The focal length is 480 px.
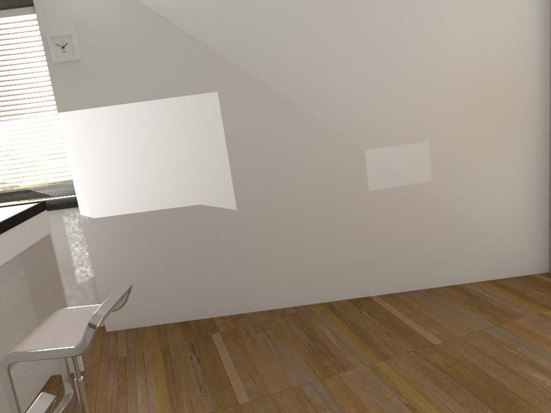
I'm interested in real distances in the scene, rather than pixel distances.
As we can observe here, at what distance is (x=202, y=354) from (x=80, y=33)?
2253mm

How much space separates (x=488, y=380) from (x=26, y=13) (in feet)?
12.3

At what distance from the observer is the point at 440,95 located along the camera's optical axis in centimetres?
335

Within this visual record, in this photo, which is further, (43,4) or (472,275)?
(472,275)

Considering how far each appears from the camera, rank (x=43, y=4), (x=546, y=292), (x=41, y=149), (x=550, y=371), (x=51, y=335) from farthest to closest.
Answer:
(x=41, y=149) → (x=546, y=292) → (x=43, y=4) → (x=550, y=371) → (x=51, y=335)

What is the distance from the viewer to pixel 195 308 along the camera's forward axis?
11.8ft

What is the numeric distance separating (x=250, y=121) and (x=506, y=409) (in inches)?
89.3

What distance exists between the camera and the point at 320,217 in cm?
350

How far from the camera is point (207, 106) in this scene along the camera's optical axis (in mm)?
3285

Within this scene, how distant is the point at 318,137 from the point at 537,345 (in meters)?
1.87

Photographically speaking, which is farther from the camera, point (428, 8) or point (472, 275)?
point (472, 275)

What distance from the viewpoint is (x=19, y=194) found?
362 centimetres

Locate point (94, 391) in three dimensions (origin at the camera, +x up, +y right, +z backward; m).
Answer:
(-1.10, -1.08, -2.85)

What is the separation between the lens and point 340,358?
2866 mm

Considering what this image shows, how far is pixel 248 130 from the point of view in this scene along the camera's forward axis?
3.33 m

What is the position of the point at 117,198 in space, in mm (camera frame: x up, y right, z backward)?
(56, -1123, -3394)

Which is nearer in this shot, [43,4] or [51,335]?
[51,335]

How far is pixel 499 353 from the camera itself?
2721 mm

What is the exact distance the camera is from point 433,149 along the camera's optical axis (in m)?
3.43

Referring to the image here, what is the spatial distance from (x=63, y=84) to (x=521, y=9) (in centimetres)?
314

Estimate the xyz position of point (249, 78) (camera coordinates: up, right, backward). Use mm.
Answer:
(876, -178, -3257)

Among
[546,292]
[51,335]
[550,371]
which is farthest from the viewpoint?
[546,292]

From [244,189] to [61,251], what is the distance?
4.80ft
